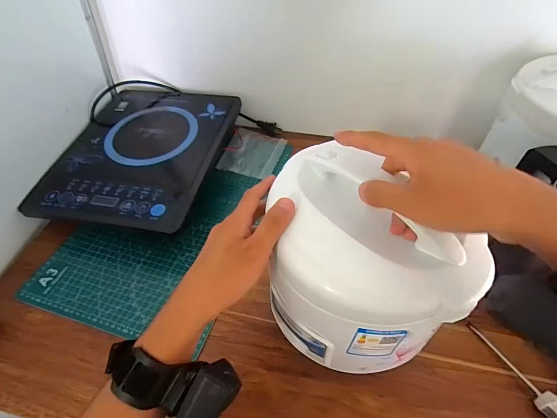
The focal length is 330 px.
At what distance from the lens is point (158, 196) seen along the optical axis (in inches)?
20.93

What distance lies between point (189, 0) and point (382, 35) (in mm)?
371

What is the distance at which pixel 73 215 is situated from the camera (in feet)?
1.739

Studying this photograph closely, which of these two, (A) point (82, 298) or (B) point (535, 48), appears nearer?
(A) point (82, 298)

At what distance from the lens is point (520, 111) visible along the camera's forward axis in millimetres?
468

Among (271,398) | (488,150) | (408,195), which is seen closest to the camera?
(408,195)

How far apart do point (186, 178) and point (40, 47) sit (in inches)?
13.66

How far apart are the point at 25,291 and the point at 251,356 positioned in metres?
0.361

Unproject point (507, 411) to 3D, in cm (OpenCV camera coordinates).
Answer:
(26.0, 23.0, 38.0)

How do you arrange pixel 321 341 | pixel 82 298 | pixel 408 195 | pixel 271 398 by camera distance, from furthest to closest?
pixel 82 298
pixel 271 398
pixel 321 341
pixel 408 195

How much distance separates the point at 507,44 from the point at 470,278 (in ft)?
1.676

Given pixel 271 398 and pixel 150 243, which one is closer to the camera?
pixel 271 398

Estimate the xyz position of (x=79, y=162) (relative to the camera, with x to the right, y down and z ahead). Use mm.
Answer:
(-351, -81, 591)

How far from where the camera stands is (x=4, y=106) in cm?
50.8

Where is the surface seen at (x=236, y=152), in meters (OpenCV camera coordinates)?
(-0.087, -0.116, 0.692)

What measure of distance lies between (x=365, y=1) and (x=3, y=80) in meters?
0.615

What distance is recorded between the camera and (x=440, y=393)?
395 millimetres

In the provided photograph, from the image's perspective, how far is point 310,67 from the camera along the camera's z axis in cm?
68.8

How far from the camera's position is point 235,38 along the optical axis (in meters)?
0.657

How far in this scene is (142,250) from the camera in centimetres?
54.8

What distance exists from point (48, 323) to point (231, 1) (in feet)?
2.018

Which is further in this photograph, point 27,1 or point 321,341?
point 27,1

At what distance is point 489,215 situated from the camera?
0.215 meters
